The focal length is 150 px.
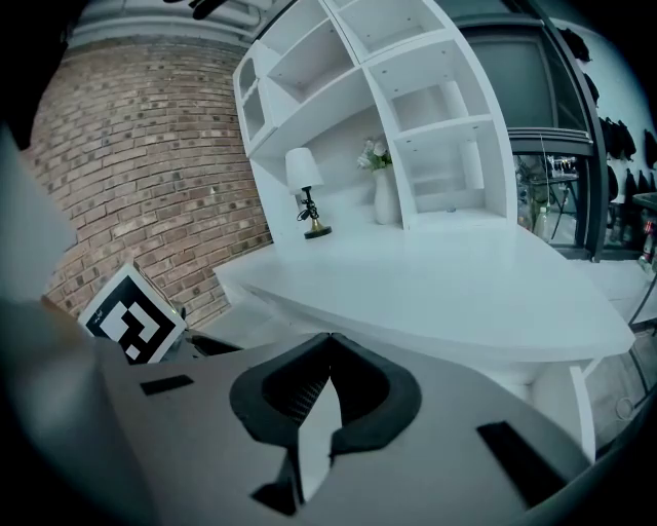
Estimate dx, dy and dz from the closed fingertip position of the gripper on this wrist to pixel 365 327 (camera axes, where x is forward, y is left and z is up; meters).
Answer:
(0.016, -0.038, -0.005)

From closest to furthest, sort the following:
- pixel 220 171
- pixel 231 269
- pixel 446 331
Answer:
1. pixel 446 331
2. pixel 231 269
3. pixel 220 171

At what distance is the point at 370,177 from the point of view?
0.678 m

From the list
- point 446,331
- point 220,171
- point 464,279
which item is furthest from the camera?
point 220,171

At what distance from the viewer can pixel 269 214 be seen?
81.9 cm

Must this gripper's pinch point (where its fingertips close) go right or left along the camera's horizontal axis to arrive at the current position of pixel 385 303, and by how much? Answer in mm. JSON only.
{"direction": "right", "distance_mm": 60}

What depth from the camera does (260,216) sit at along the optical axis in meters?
0.920

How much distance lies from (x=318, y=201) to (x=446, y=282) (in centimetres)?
86.6

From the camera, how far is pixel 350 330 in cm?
13.7

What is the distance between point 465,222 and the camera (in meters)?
0.309

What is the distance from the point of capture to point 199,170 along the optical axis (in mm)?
617

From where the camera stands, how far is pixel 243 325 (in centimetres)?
35.2

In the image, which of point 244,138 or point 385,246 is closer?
point 385,246

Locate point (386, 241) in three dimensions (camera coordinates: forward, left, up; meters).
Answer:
(0.333, -0.128, 0.036)

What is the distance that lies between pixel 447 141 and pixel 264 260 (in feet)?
2.237

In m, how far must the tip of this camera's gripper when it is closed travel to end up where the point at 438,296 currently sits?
0.111

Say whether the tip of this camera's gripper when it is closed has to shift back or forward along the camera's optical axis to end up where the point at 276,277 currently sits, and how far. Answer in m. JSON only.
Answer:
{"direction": "forward", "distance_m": 0.173}

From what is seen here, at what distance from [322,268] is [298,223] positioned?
77.0 centimetres

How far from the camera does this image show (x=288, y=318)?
0.358 metres

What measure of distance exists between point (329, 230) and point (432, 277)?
546mm

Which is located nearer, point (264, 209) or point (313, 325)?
point (313, 325)

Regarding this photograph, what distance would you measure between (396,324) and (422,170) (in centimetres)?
70.0

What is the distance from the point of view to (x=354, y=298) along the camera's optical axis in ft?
0.520

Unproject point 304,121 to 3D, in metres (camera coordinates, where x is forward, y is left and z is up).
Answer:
(0.530, 0.105, 0.580)

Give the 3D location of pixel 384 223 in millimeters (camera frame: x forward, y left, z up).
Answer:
(548, -204, 129)

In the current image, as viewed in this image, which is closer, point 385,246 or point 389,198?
point 385,246

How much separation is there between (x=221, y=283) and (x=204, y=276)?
0.572ft
